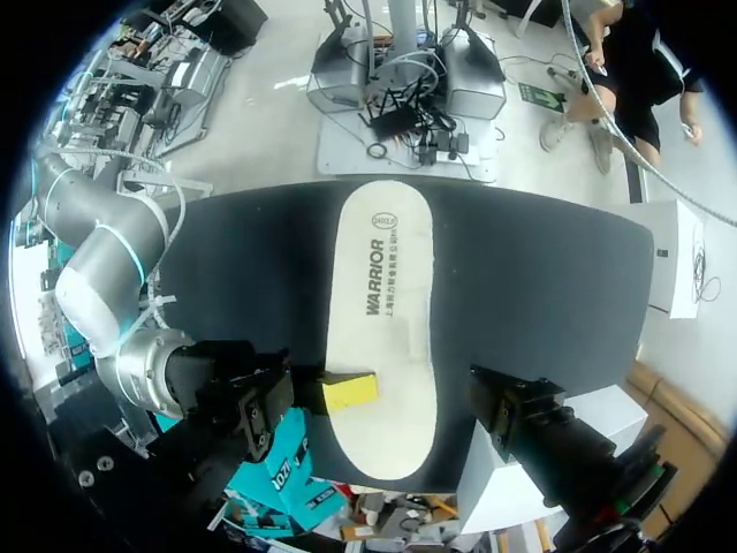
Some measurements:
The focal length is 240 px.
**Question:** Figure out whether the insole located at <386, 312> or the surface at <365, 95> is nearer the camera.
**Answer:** The insole located at <386, 312>

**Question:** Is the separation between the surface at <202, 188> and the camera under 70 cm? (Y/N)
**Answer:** N

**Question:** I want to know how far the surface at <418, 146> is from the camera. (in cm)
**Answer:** 86.3 cm

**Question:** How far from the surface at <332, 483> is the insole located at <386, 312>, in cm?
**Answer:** 172.1 cm

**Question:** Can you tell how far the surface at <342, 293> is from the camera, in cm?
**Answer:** 16.2 cm

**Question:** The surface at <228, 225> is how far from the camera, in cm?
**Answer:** 37.8 cm

